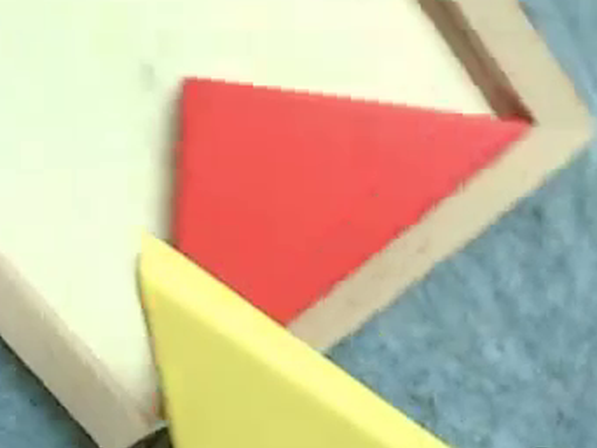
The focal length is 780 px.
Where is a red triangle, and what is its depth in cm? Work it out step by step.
Pixel: (311, 187)
Edge pixels: (331, 290), (354, 100)
Span in the image = sqrt((354 - 331)^2 + (290 - 100)^2) = 191 px
Physical span ≈ 3.7 cm
Depth = focal length * physical span / span in the image = 780 * 3.7 / 191 = 15.1 cm
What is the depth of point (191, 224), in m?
0.154
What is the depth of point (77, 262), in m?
0.162
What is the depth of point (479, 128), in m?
0.153
